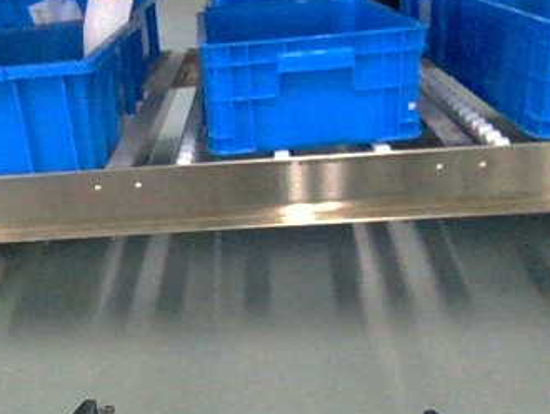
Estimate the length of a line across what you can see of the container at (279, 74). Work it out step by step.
True size: about 30.4 cm
Endpoints: (204, 81), (418, 64)
Size in the image = sqrt((418 - 204)^2 + (81 - 64)^2) = 215 px
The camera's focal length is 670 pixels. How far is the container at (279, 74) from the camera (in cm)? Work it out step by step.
Depth = focal length * true size / size in the image = 670 * 30.4 / 215 = 94.7 cm
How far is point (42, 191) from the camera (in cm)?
96.0
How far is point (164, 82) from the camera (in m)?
1.435
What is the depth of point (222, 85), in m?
0.958
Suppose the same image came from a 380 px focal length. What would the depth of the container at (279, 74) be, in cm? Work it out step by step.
Depth = focal length * true size / size in the image = 380 * 30.4 / 215 = 53.7 cm
